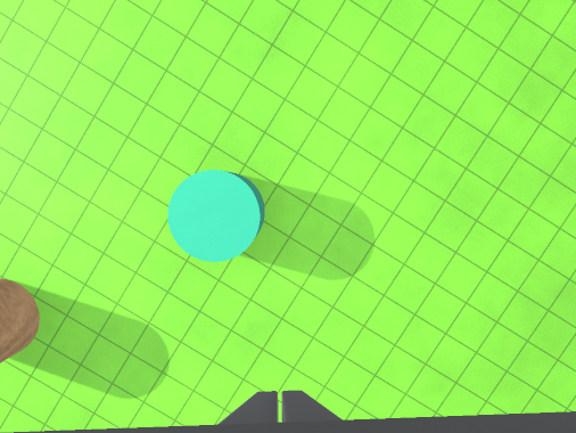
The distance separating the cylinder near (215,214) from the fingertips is 11 cm.
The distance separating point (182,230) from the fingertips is 11 cm.
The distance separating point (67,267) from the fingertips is 18 cm.
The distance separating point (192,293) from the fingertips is 14 cm.
